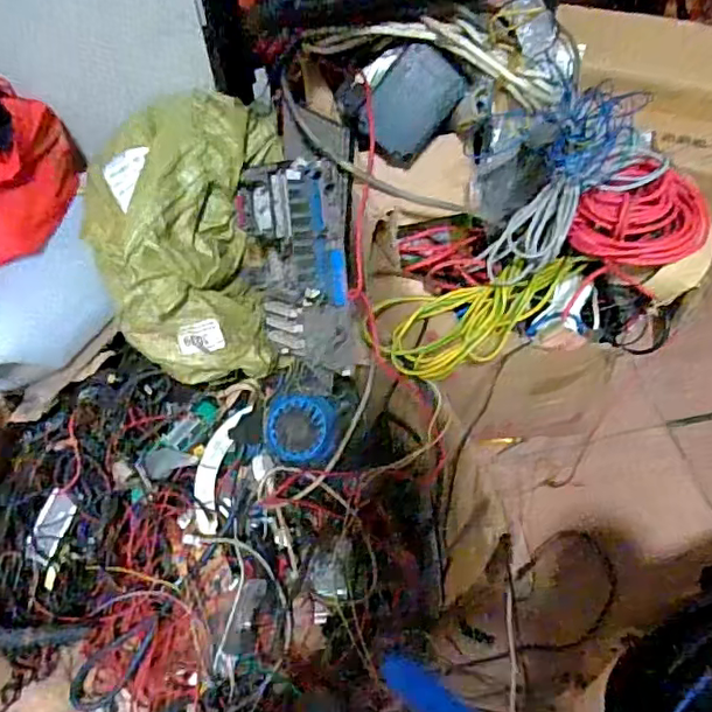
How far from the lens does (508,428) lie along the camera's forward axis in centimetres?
92.0

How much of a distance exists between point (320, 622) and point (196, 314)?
43.0 centimetres

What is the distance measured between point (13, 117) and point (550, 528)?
89.1 centimetres

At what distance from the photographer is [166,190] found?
76.9cm

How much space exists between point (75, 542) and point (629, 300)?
73.9 centimetres

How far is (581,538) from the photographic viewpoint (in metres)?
0.95

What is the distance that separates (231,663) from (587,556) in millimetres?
517

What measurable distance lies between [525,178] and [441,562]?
456 millimetres

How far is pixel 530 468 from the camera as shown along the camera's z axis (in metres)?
0.96

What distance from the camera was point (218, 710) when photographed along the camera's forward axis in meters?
0.79

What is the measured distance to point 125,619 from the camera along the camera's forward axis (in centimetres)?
82.6

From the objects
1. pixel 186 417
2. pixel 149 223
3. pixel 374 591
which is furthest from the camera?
pixel 186 417

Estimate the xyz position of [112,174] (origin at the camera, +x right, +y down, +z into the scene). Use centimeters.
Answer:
(-29.9, -22.3, 80.5)

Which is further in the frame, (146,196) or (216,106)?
(216,106)

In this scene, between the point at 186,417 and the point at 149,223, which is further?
the point at 186,417

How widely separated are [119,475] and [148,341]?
0.614ft

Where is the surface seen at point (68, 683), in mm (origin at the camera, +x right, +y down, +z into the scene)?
(-344, 391, 782)

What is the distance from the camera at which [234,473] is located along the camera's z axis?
94.6 centimetres

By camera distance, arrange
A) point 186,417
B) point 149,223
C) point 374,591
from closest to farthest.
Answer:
point 149,223 < point 374,591 < point 186,417

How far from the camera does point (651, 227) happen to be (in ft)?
2.33

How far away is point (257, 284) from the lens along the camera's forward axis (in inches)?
34.39

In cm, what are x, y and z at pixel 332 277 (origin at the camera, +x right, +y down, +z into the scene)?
(-2.6, -8.5, 71.0)
